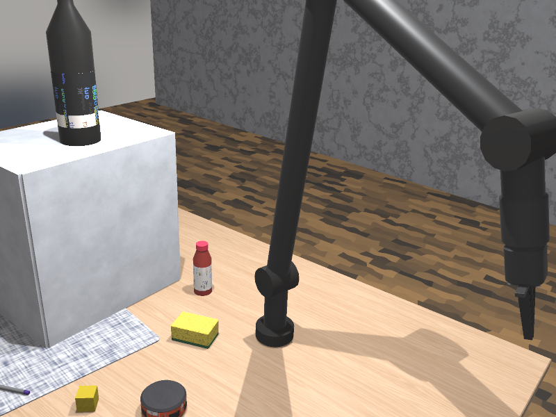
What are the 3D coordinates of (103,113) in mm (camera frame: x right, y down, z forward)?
(-454, -247, 1468)

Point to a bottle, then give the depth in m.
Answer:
(202, 270), 1.399 m

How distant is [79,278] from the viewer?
1.231m

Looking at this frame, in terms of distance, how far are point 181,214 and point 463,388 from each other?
1.058 m

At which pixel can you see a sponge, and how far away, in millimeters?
[194,329], 1234 millimeters

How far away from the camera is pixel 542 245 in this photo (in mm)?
702

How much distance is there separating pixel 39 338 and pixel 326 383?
2.055 feet

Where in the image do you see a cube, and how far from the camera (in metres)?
[87,398], 1.046 metres

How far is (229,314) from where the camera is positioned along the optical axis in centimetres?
136.1

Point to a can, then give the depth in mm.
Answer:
[163, 399], 1046 mm

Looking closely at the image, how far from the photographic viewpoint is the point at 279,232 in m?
1.139

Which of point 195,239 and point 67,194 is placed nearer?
point 67,194

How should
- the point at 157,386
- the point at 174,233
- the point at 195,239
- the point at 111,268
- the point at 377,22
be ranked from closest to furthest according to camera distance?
the point at 377,22, the point at 157,386, the point at 111,268, the point at 174,233, the point at 195,239

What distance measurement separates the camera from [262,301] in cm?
141.8

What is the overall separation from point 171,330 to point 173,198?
0.326m

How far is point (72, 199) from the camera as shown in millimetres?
1160

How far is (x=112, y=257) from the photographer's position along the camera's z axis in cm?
128.9

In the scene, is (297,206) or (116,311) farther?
(116,311)

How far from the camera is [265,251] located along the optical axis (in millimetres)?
1654

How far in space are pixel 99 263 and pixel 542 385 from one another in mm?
2065

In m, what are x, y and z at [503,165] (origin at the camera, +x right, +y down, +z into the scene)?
(0.269, -0.052, 0.674)
